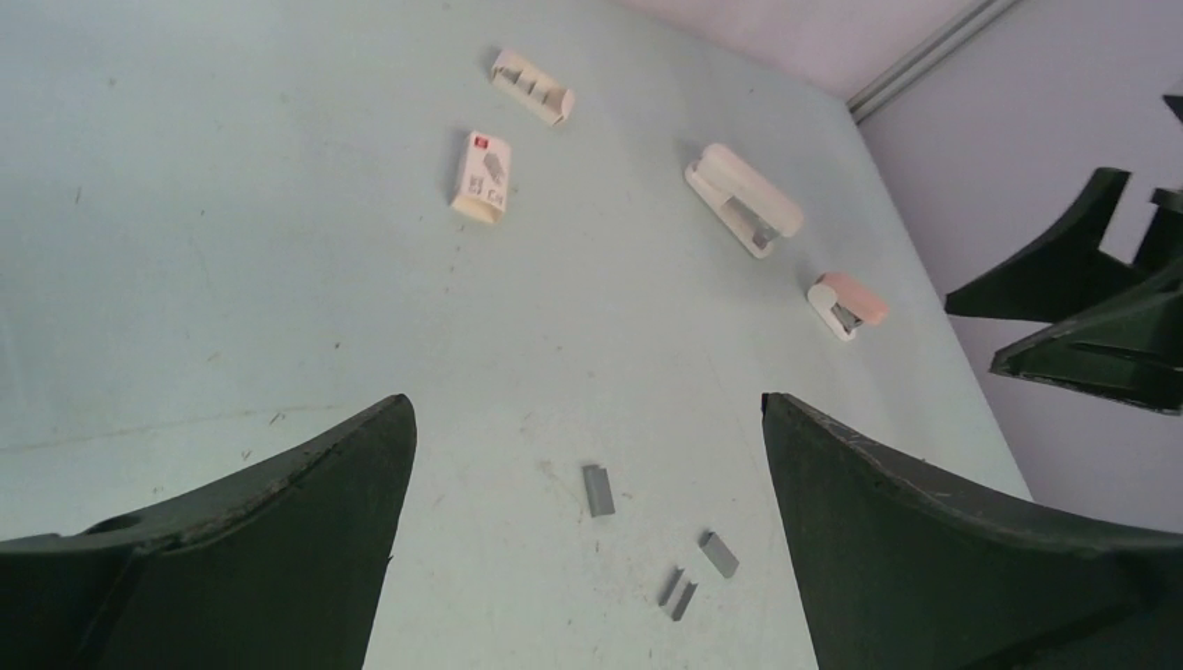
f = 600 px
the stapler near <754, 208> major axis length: 9.6cm
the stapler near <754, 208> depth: 50.6cm
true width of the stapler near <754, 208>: 4.9cm
